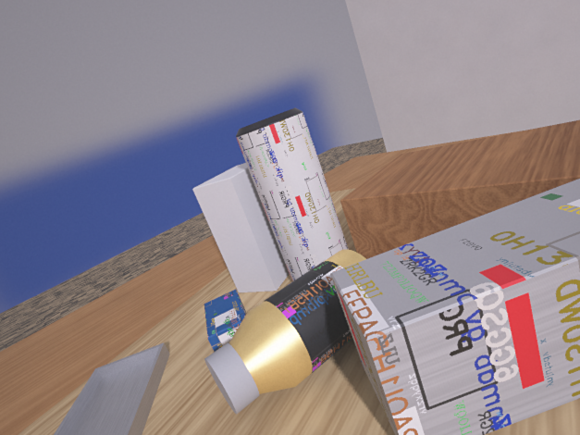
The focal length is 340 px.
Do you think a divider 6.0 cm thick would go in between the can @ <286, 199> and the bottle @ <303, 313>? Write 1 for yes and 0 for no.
0
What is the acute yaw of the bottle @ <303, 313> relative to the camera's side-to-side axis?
34 deg
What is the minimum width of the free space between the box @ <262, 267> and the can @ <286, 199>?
0.7 cm
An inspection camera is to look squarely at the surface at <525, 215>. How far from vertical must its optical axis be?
0 deg
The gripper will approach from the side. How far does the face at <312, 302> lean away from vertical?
51 deg
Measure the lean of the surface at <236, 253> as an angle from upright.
0 deg
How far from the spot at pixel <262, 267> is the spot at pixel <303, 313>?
11.5 cm
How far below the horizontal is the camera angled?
16 deg
